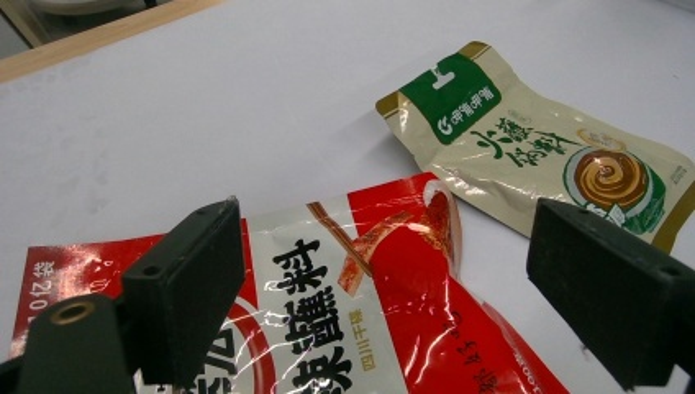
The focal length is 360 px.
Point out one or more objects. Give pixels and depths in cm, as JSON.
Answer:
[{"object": "red packet", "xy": [394, 320], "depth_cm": 15.7}, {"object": "green-and-cream packet", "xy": [531, 155], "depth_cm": 22.1}]

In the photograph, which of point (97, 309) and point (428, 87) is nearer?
point (97, 309)

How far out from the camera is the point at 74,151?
0.251 metres

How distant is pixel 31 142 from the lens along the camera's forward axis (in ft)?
0.846

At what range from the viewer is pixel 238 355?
0.162 metres

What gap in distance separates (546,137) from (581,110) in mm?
51

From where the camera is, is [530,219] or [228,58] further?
[228,58]

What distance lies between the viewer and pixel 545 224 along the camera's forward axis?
89 millimetres

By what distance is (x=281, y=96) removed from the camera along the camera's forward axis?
0.915ft

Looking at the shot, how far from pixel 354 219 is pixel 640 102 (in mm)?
238

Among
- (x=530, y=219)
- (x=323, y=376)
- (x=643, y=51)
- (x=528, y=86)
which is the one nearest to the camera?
(x=323, y=376)

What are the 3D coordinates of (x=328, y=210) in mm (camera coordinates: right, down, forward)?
(-11, 8, 199)

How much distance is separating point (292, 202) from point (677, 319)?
183 millimetres

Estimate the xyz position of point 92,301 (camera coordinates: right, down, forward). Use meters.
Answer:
(-0.047, 0.019, 0.064)

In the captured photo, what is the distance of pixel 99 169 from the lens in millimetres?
241

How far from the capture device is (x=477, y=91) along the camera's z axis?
0.255 m

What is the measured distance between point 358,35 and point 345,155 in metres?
0.147

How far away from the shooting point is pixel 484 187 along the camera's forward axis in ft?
0.679
